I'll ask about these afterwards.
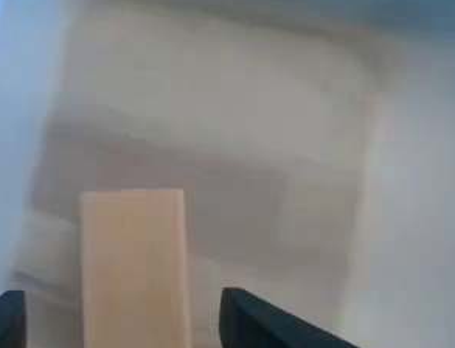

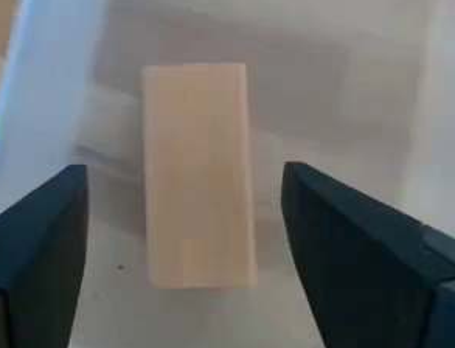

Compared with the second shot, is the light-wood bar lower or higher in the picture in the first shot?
lower

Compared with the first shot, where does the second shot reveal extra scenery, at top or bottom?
bottom

